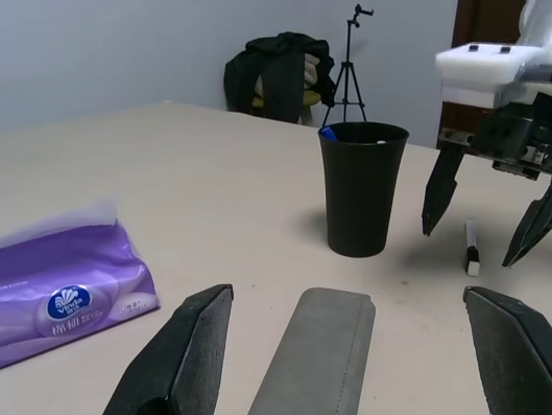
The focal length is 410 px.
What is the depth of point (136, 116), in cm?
98.0
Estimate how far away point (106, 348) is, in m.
0.295
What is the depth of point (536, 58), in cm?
25.2
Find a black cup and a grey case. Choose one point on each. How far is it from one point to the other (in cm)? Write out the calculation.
Black cup: at (363, 152), depth: about 33.9 cm
Grey case: at (307, 399), depth: about 22.5 cm
Offset across the image: about 17.0 cm
Depth offset = 33.9 - 22.5 = 11.4 cm
Distance = sqrt(offset across the image^2 + depth offset^2) = sqrt(17.0^2 + 11.4^2) = 20.5 cm
